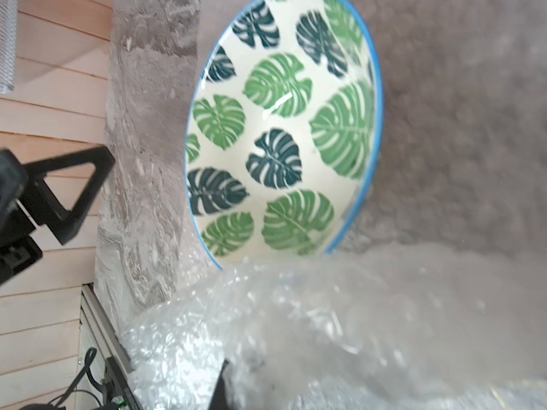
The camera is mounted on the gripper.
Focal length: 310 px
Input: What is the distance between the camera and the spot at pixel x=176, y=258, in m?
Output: About 0.31 metres.
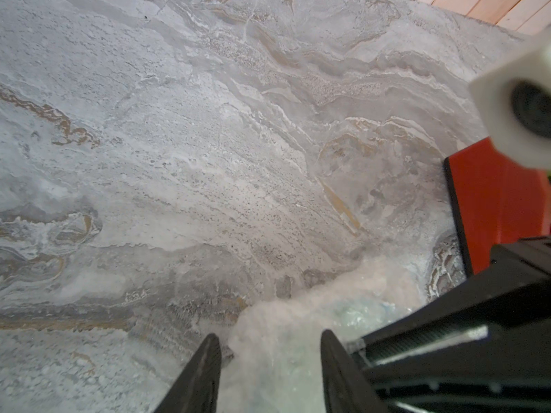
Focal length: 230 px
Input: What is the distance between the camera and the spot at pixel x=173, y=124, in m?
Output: About 0.18 metres.
